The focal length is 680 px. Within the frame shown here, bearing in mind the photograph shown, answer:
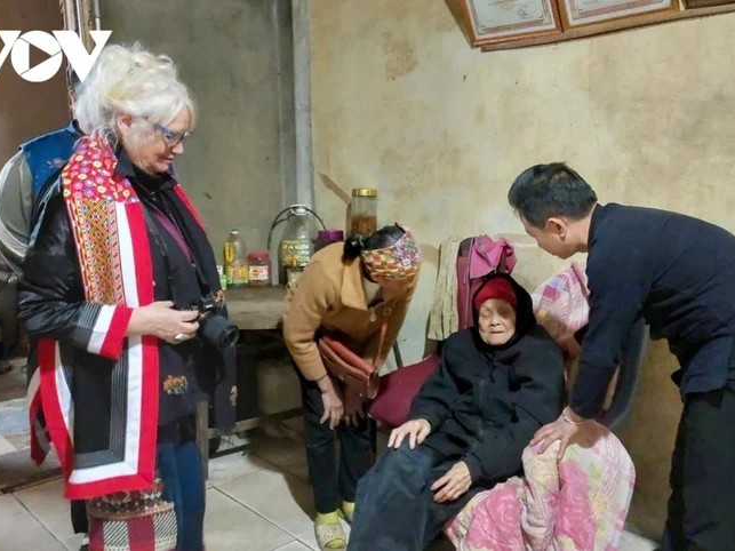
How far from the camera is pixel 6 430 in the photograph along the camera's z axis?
3.08 metres

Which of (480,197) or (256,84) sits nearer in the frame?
(480,197)

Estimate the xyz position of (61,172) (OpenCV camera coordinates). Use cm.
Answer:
(-60, -20, 135)

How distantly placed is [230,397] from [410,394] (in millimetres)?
617

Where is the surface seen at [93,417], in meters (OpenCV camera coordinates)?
(-0.55, 0.29, 1.38)

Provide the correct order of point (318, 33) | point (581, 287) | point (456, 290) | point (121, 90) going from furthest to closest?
point (318, 33), point (456, 290), point (581, 287), point (121, 90)

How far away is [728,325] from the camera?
4.57 ft

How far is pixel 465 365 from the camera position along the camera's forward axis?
1.89m

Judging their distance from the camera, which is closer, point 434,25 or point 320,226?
point 434,25

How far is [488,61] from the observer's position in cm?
230

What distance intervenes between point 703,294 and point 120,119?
4.08 ft

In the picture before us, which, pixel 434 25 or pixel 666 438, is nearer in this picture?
pixel 666 438

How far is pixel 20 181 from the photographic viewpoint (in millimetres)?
1462

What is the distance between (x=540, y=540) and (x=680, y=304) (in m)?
0.62

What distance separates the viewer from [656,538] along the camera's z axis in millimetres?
2061

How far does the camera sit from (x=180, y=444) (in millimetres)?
1537

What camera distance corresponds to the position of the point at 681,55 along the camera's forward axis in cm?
183

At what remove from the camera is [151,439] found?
142cm

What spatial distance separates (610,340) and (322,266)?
842 mm

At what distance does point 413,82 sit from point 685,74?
3.34ft

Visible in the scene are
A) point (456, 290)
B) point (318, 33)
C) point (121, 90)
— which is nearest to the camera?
point (121, 90)

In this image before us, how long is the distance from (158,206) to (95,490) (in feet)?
1.95

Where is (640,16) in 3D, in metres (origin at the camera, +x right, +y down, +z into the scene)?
(0.76, -0.72, 1.87)
